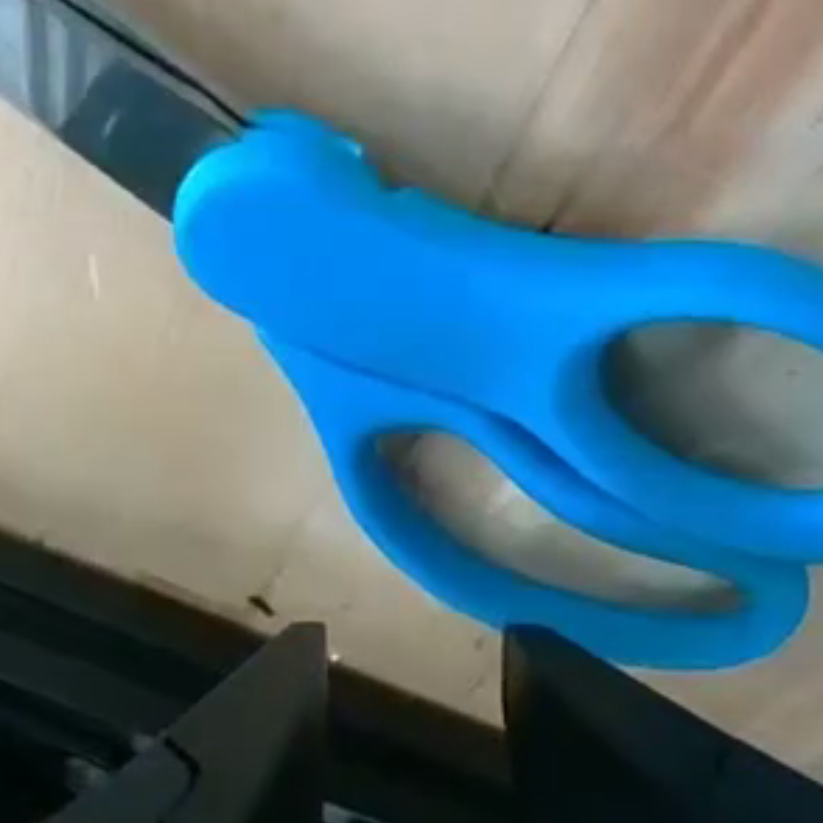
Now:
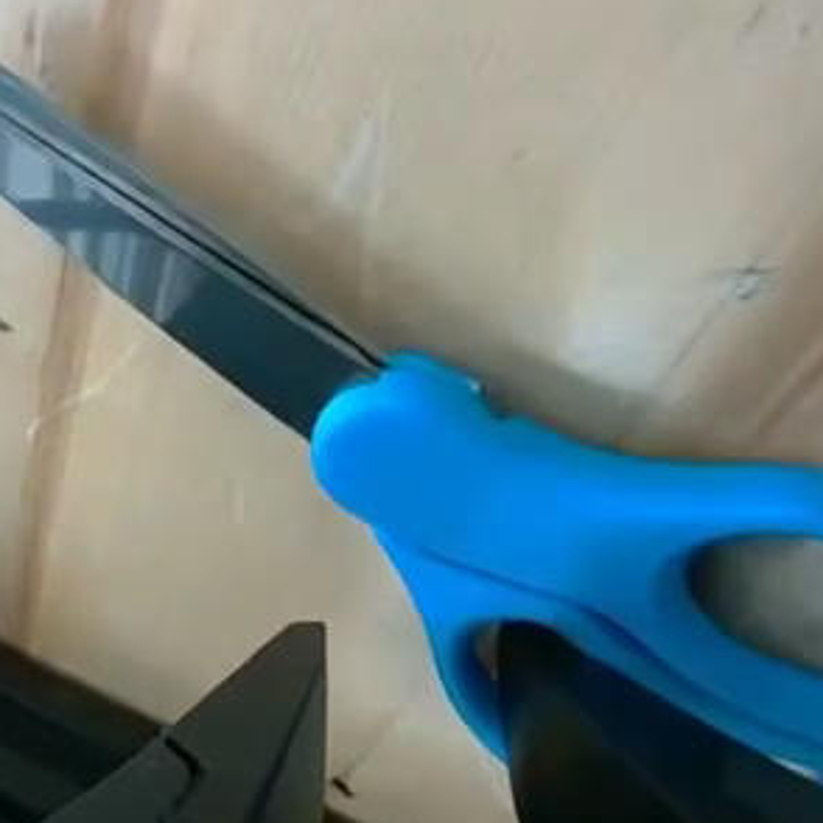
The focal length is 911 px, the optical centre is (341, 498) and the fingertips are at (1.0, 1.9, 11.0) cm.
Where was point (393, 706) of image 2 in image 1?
[295, 515]
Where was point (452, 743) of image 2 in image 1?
[364, 554]
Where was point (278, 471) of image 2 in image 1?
[134, 240]
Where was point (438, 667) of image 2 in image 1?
[339, 484]
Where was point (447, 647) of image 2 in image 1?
[346, 461]
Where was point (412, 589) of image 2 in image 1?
[303, 395]
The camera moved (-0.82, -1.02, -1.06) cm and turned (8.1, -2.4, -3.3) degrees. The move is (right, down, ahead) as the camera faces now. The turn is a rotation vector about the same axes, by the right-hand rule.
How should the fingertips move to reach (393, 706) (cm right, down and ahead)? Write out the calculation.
Same point in image 1: (295, 515)
Lens distortion: small
Corrected for the turn = (295, 515) rotated by (-8.1, 2.4, 3.3) degrees = (328, 643)
Shift in x = 328 - 393 = -65 px
Pixels from centre = 328 - 341 = -13 px
Depth = (focal length × move right - pixels from centre × move ahead) / shift = (911 × (-0.82) - (-13) × (-1.06)) / (-65) = (-747.02 - 13.78) / (-65) = -760.8 / (-65) = 11.7 cm
Right of the camera = (x - centre x) × depth / focal length = (393 - 341) × 11.7 / 911 = 0.7 cm
Down from the camera = (y - centre y) × depth / focal length = (706 - 498) × 11.7 / 911 = 2.7 cm
Offset = (right, down, depth) - fingertips = (0.7, 2.7, 11.7) - (1.0, 1.9, 11.0) = (-0.3, 0.8, 0.7) cm
Would the fingertips close on that exact spot? yes
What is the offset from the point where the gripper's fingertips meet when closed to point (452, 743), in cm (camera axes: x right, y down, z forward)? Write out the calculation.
Same point in image 1: (364, 554)
Lens distortion: small
Corrected for the turn = (364, 554) rotated by (-8.1, 2.4, 3.3) degrees = (396, 688)
Shift in x = 396 - 452 = -56 px
Pixels from centre = 396 - 341 = 55 px
Depth = (focal length × move right - pixels from centre × move ahead) / shift = (911 × (-0.82) - 55 × (-1.06)) / (-56) = (-747.02 - (-58.3)) / (-56) = -688.72 / (-56) = 12.3 cm
Right of the camera = (x - centre x) × depth / focal length = (452 - 341) × 12.3 / 911 = 1.5 cm
Down from the camera = (y - centre y) × depth / focal length = (743 - 498) × 12.3 / 911 = 3.3 cm
Offset = (right, down, depth) - fingertips = (1.5, 3.3, 12.3) - (1.0, 1.9, 11.0) = (0.5, 1.4, 1.3) cm
Would the fingertips close on that exact spot? maybe
